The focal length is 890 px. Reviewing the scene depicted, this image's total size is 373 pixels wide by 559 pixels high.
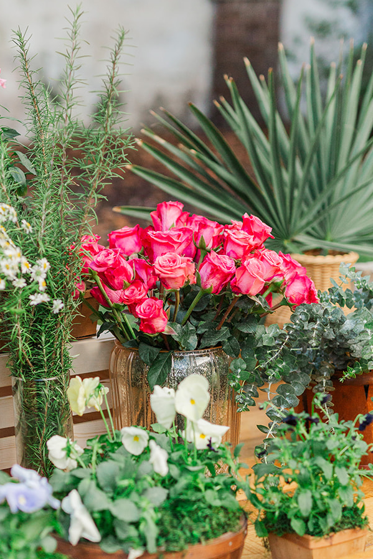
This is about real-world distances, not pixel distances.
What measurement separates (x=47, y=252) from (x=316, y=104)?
1.09 m

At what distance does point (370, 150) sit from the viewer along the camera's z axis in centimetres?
223

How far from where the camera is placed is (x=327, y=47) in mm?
7068

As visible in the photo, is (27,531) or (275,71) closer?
(27,531)

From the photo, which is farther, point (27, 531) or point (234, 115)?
point (234, 115)

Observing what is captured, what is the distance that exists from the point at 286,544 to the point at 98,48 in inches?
201

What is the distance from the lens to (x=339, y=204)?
1.98 metres

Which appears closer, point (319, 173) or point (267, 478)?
point (267, 478)

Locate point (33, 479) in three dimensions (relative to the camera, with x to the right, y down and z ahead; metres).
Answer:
(-0.19, 0.25, 1.09)

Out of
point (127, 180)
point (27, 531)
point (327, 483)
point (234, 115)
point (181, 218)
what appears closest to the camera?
point (27, 531)

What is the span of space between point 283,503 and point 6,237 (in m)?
0.54

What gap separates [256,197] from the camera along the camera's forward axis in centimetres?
206

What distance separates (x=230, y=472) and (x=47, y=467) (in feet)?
1.10

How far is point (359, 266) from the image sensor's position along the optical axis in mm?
2181

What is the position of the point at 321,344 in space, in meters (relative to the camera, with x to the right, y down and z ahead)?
(0.23, 0.11, 1.50)

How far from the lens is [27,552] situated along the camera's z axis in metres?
1.04

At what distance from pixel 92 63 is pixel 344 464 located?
5188mm

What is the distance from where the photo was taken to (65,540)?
113 cm

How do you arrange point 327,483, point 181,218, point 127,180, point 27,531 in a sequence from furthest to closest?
1. point 127,180
2. point 181,218
3. point 327,483
4. point 27,531

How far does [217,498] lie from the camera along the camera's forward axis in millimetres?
1178

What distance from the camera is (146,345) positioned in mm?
1449

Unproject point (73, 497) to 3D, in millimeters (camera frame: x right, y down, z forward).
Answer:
(-142, 275, 1116)

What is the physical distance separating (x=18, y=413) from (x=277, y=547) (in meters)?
0.46
